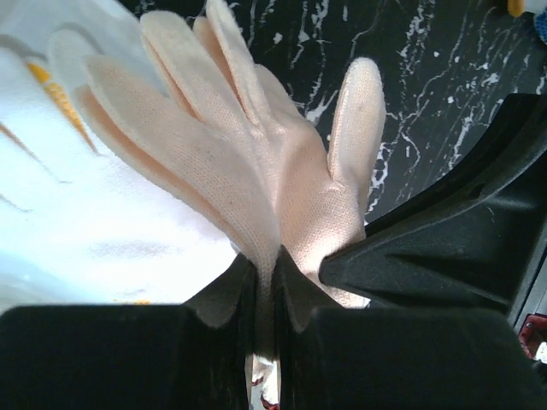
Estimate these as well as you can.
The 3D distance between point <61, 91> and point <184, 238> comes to 11.2 cm.
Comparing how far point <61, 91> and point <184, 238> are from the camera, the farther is point <184, 238>.
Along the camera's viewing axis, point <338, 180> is 16.0 cm out.
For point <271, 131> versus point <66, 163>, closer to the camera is point <271, 131>.
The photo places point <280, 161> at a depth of 15.5 cm.
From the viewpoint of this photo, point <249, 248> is 12.6 cm away.
